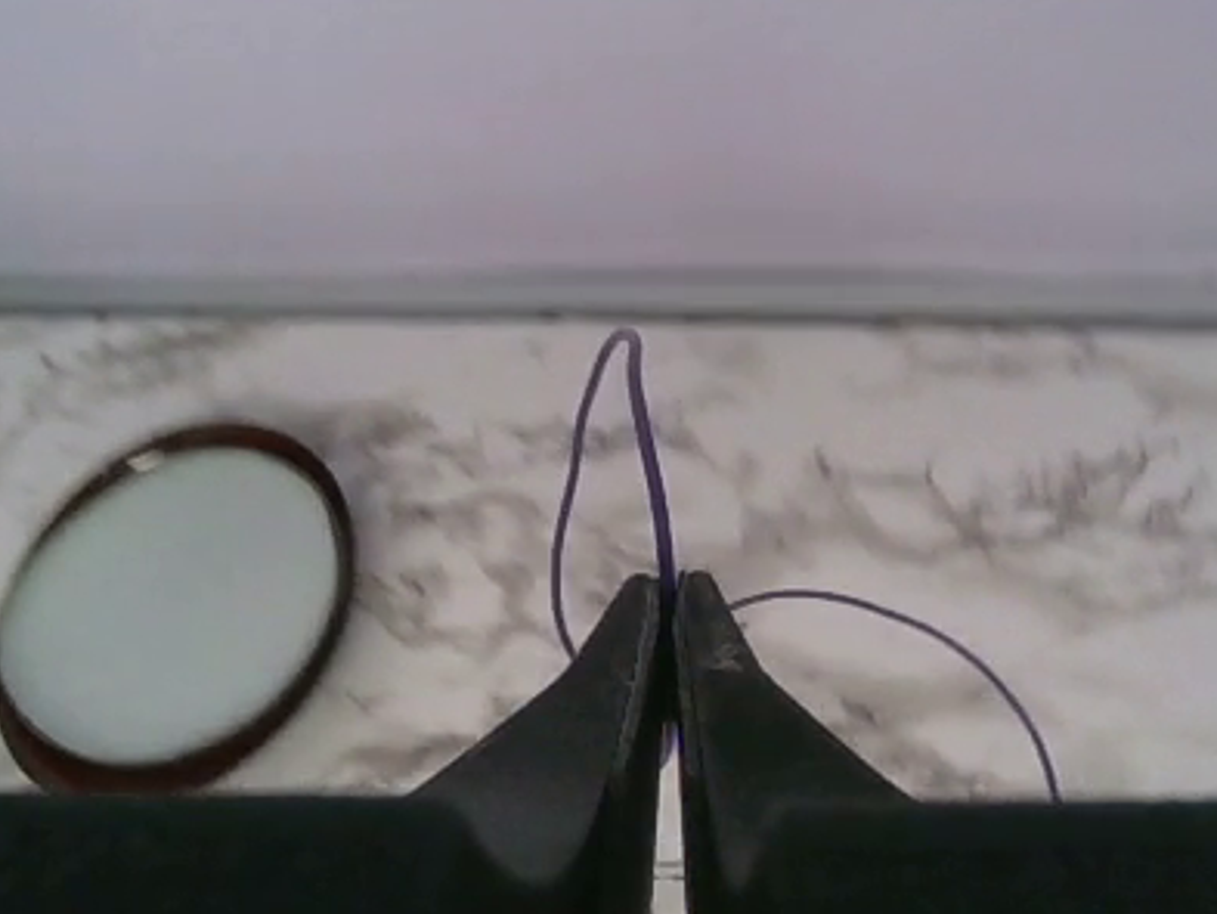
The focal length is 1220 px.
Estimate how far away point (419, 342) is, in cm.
67.3
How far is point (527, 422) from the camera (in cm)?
63.1
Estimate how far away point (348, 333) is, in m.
0.69
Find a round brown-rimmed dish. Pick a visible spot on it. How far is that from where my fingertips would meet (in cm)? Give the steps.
Where the fingertips would meet: pixel (644, 603), depth ≈ 14.9 cm
Round brown-rimmed dish: pixel (47, 760), depth ≈ 58.0 cm
Forward = object depth - fingertip depth = 58.0 - 14.9 = 43.1 cm
Right of the fingertips ≈ -30.3 cm
Down from the fingertips ≈ 12.8 cm
Total distance = sqrt(forward^2 + right^2 + down^2) = sqrt(43.1^2 + (-30.3)^2 + 12.8^2) = 54.2 cm
